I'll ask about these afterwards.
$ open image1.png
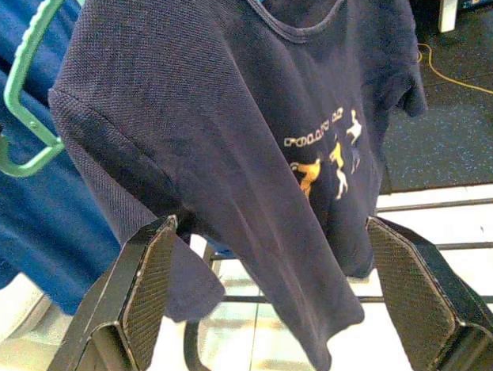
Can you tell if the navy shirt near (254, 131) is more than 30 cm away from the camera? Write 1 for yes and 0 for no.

0

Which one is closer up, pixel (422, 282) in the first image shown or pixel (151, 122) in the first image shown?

pixel (422, 282) in the first image shown

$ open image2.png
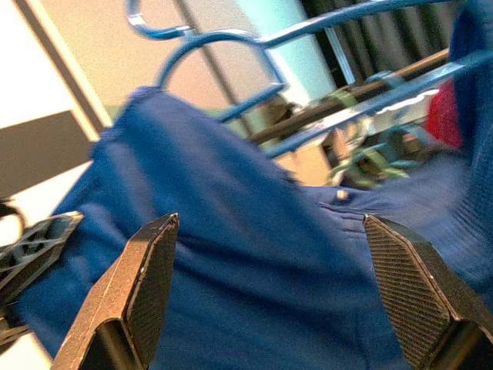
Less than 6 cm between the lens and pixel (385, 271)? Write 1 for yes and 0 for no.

0

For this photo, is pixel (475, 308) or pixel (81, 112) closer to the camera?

pixel (475, 308)

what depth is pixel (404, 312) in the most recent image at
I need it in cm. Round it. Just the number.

8

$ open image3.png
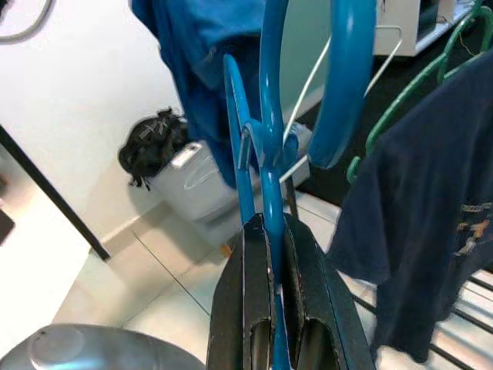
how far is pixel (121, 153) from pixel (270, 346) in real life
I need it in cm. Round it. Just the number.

122

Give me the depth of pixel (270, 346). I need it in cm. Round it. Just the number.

7

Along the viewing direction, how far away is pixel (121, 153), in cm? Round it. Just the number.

118

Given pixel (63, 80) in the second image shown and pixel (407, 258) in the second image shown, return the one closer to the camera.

pixel (407, 258) in the second image shown

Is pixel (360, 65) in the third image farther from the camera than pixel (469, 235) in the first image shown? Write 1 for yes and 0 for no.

0

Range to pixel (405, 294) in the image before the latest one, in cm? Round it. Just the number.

8

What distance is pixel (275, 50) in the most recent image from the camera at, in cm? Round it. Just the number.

11

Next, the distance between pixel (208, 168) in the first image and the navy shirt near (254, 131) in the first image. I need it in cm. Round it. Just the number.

4

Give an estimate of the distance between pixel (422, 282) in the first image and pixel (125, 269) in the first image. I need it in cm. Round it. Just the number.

7

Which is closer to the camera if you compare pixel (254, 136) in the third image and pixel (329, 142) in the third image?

pixel (329, 142) in the third image

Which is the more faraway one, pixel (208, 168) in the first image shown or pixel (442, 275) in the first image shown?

pixel (208, 168) in the first image shown

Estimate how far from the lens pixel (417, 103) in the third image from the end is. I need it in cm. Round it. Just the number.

49

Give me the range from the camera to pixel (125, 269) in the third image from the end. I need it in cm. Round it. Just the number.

8

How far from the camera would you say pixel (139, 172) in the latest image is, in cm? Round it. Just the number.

116

